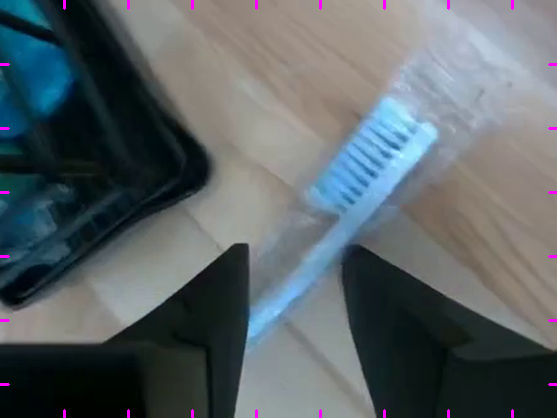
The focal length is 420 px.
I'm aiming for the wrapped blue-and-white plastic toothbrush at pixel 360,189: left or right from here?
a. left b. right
b

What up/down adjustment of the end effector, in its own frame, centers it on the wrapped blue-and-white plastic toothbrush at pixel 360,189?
1.9 centimetres up

